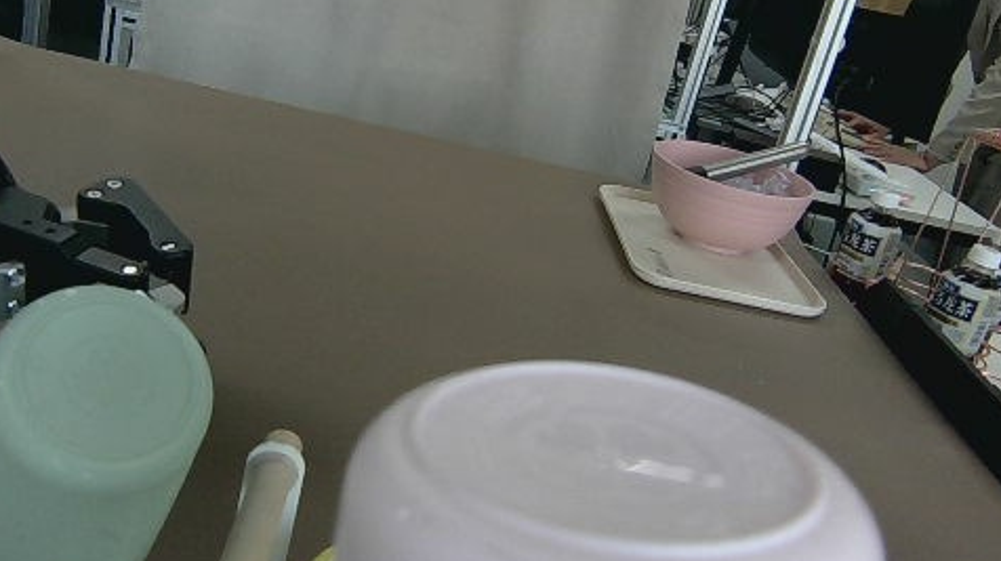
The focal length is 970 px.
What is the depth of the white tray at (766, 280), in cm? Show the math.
Real size ≈ 25.6 cm
Opposite edges: (613, 223), (823, 308)
Size in pixels = √((823 - 613)² + (308 - 223)²) = 227 px
Distance = focal length · real size / size in pixels = 970 · 25.6 / 227 = 109.4 cm
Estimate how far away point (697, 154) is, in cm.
127.2
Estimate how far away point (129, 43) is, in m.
1.988
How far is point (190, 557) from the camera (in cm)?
51.9
